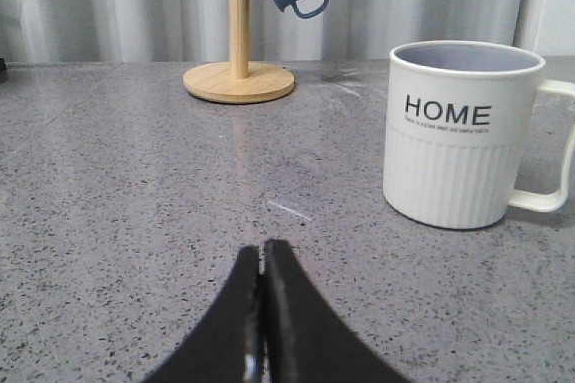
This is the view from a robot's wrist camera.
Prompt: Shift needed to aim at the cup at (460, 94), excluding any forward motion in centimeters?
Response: I'd say 10.3cm to the right and 0.5cm up.

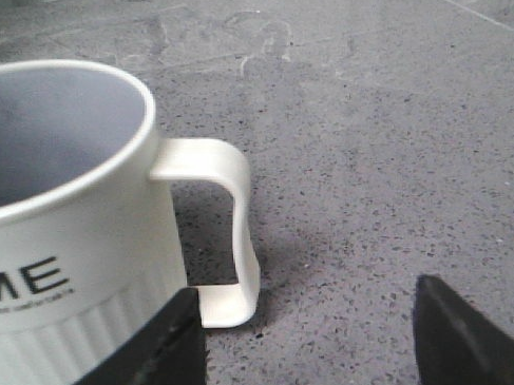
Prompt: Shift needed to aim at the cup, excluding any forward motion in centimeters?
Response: I'd say 6.3cm to the left and 0.4cm up.

